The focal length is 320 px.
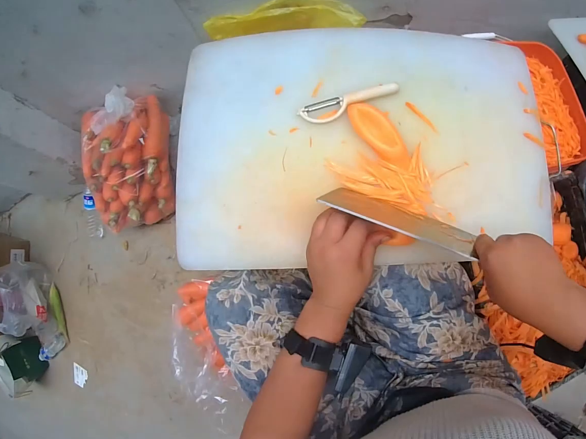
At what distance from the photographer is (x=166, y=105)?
29.64 inches

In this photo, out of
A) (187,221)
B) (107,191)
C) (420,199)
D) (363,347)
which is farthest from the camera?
(107,191)

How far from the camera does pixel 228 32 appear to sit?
1.941ft

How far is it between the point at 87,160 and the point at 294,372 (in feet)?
2.248

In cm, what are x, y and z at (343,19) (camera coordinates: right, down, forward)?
(8.3, -41.2, 54.3)

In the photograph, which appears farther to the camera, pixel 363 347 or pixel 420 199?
pixel 420 199

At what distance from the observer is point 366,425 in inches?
14.56

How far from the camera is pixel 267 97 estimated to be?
1.395ft

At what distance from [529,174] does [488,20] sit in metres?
0.579

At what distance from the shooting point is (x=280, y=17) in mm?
582

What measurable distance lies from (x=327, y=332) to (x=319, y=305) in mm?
33

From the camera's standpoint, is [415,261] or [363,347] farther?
[415,261]

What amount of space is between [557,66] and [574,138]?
0.178 meters

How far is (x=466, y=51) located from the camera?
0.390 m

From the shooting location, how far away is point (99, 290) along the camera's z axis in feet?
2.990

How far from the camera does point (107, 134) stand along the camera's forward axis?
62.4 cm

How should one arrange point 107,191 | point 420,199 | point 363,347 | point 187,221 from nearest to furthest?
point 363,347
point 420,199
point 187,221
point 107,191

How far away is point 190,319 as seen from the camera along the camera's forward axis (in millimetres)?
622

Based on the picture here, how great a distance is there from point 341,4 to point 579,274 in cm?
81.2

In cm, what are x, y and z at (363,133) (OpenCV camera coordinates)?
(8.9, -11.3, 39.2)

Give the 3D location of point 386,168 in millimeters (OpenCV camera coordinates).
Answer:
(119, -67, 389)

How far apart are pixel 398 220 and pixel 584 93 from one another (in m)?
0.665

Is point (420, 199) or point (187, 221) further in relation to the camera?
point (187, 221)
